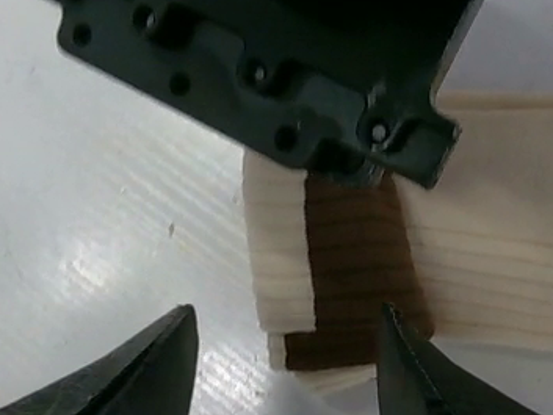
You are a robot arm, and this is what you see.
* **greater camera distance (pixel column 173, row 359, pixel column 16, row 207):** pixel column 16, row 207
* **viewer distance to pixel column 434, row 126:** 88 mm
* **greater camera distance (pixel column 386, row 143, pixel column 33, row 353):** pixel column 33, row 353
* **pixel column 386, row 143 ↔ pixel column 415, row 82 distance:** 10 mm
